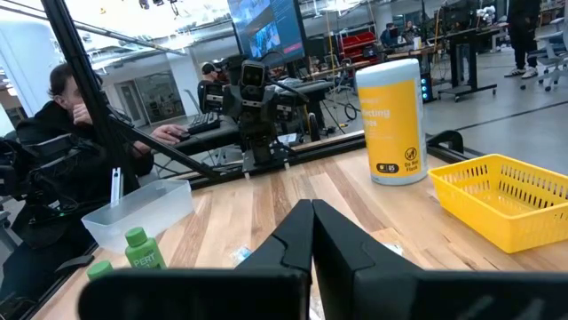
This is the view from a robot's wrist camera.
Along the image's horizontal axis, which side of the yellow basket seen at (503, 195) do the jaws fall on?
Left
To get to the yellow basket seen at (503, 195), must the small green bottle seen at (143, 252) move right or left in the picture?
Right
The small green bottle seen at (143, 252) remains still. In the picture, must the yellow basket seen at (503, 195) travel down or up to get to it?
Down
